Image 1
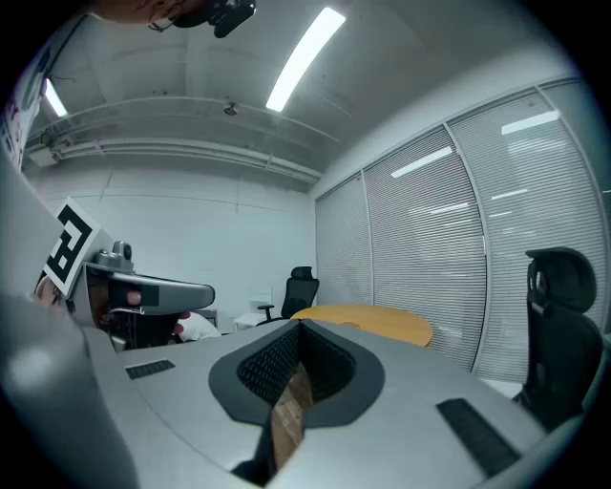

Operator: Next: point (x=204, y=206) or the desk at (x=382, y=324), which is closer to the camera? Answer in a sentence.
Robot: That would be the desk at (x=382, y=324).
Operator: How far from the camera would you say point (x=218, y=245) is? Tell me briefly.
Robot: Roughly 1.8 meters from the viewpoint.
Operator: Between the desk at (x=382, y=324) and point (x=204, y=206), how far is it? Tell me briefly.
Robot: Around 2.4 meters.
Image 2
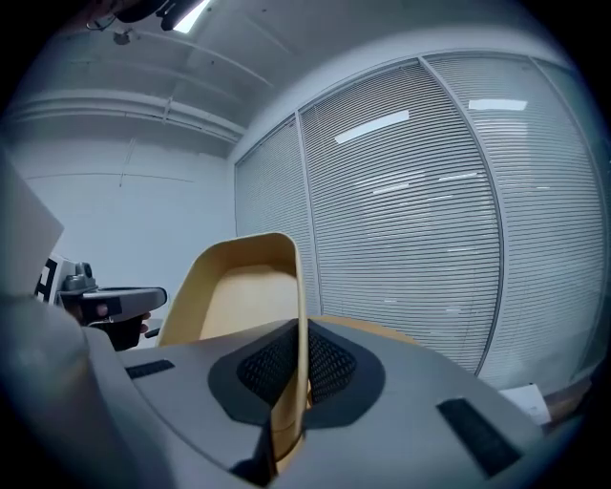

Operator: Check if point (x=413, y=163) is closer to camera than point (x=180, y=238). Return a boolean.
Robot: true
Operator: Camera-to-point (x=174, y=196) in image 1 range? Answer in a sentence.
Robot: It's 1.6 meters away.
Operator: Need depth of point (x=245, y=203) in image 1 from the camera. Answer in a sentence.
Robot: Point (x=245, y=203) in image 1 sits about 2.1 meters away.
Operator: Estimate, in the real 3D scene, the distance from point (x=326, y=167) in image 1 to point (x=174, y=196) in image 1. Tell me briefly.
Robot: Just about 2.4 meters.
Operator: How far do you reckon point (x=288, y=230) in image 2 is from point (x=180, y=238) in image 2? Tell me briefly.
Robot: Around 1.2 meters, point to point.
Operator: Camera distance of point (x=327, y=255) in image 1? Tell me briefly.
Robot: Looks like 2.1 meters.
